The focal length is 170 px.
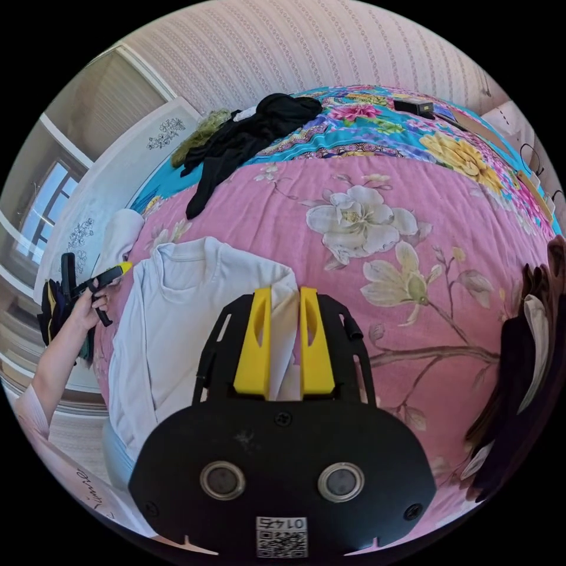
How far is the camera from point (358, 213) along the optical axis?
181 millimetres

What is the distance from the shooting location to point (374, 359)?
0.130m

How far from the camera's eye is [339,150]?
0.258 metres

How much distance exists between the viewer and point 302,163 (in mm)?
273

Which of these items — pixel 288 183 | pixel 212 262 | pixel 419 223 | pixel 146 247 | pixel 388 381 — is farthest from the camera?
pixel 146 247

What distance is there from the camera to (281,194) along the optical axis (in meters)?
0.243

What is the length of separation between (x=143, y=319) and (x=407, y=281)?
466 millimetres

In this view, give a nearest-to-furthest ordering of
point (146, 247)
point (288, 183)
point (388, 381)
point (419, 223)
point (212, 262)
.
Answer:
point (388, 381), point (419, 223), point (212, 262), point (288, 183), point (146, 247)

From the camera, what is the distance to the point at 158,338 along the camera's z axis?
25.8 centimetres

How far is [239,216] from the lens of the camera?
0.258m

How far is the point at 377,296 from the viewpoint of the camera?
0.145 meters

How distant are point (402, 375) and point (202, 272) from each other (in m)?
0.294

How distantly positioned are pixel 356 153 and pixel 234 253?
299 mm

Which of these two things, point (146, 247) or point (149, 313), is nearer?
point (149, 313)

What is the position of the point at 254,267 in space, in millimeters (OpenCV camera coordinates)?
(-35, -27, 197)

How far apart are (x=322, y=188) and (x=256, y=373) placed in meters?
0.252

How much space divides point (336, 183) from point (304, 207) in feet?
0.228

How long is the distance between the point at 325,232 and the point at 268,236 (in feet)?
0.251

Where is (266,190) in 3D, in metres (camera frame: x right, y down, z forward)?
(-0.030, -0.174, 0.262)

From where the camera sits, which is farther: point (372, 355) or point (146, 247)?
point (146, 247)

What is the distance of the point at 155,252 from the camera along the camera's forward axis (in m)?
0.320

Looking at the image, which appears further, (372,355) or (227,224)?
(227,224)

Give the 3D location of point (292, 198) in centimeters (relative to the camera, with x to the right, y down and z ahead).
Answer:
(1.3, -13.8, 23.1)
